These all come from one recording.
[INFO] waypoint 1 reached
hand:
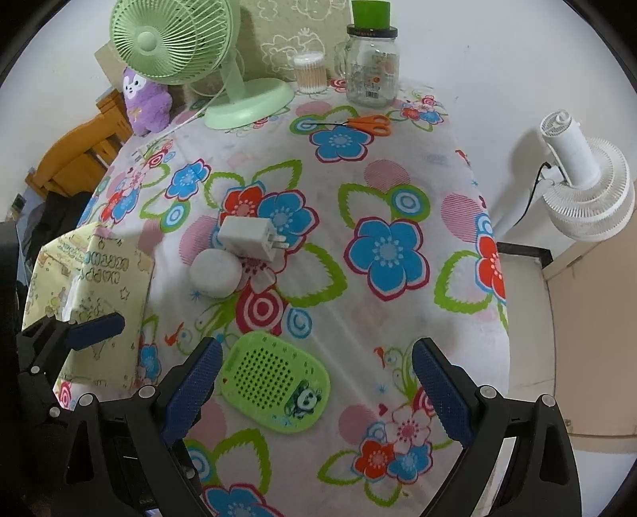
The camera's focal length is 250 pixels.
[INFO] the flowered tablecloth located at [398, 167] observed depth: 262mm
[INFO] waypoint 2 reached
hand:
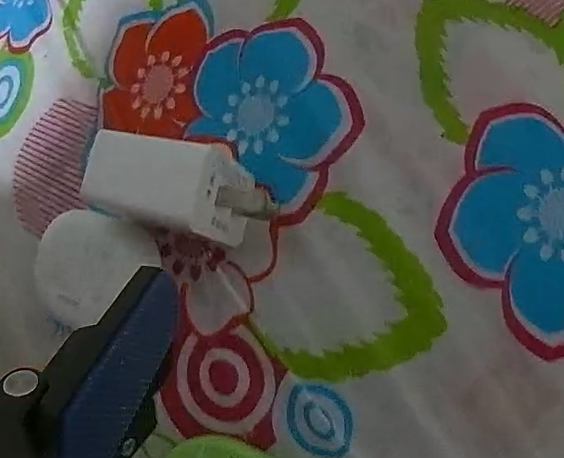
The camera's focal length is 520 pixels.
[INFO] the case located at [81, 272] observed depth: 177mm
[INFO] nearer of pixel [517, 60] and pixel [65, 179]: Pixel [517, 60]
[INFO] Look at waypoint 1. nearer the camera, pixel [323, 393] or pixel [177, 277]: Pixel [323, 393]
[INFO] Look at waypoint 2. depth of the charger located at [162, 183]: 154mm
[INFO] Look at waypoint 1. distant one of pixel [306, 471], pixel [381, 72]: Pixel [381, 72]
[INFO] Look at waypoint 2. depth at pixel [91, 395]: 84mm
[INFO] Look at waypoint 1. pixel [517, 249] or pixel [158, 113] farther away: Pixel [517, 249]
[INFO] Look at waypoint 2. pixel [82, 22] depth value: 229mm
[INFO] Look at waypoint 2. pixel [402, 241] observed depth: 166mm
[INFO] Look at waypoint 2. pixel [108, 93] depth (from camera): 214mm
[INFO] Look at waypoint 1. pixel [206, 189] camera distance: 282mm
